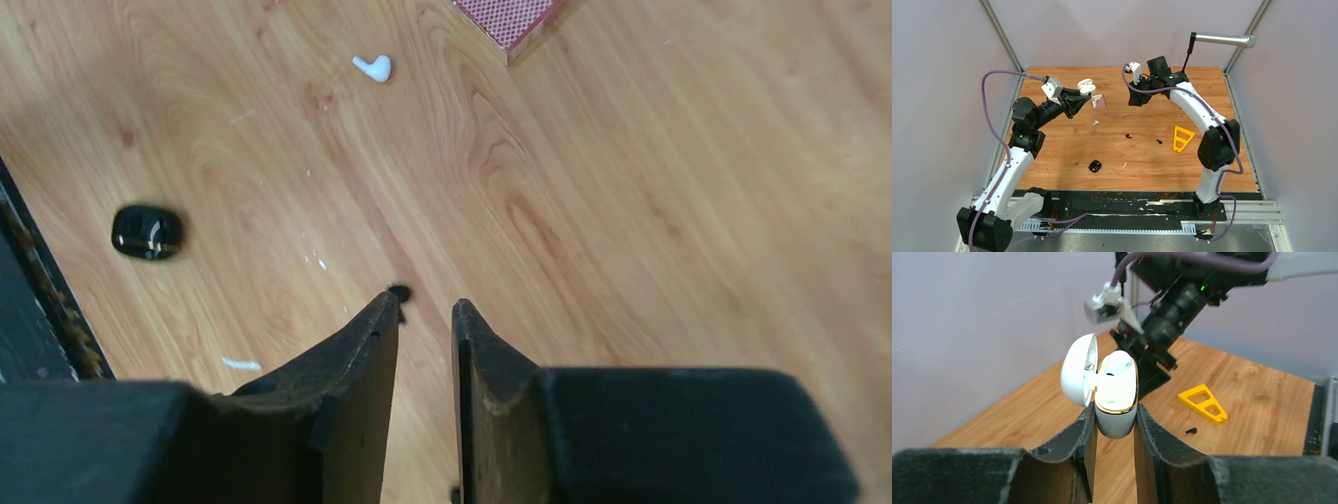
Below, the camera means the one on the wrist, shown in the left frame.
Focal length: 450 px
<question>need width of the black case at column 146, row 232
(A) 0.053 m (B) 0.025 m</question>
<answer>A</answer>
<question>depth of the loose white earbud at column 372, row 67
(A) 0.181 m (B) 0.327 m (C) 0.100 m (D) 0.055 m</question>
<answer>B</answer>
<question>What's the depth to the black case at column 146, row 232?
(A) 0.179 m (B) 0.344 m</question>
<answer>B</answer>
